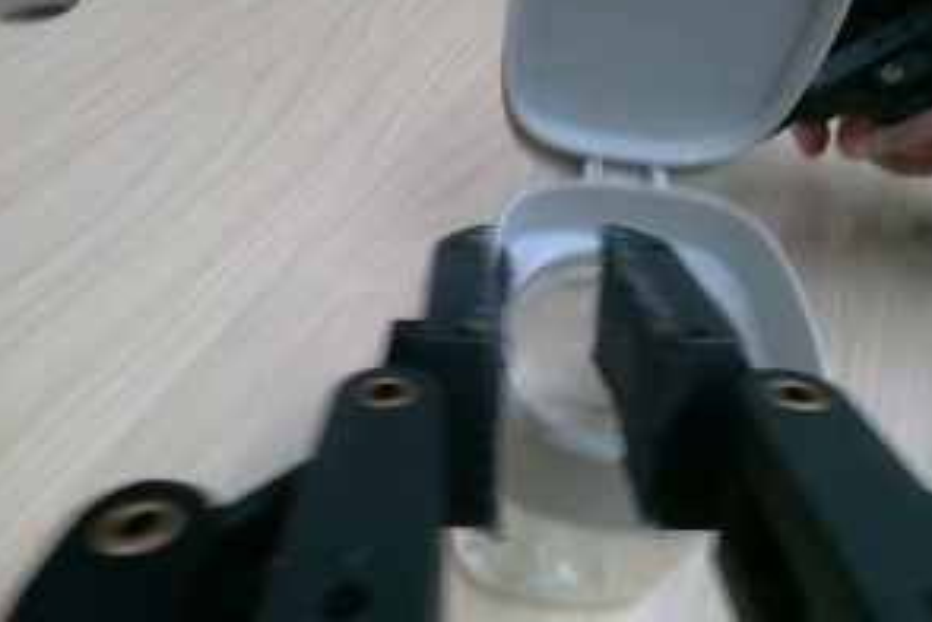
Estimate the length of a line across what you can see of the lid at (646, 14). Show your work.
Real size ≈ 7.4 cm
Edges: (508, 14), (841, 14)
Apparent size = 841 - 508 = 333 px
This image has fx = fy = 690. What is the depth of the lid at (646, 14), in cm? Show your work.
Depth = focal length * real size / apparent size = 690 * 7.4 / 333 = 15.3 cm
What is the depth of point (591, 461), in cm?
11.3
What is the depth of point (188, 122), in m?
0.324
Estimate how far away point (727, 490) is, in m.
0.077
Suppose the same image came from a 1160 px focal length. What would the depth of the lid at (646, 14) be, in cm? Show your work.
Depth = focal length * real size / apparent size = 1160 * 7.4 / 333 = 25.8 cm
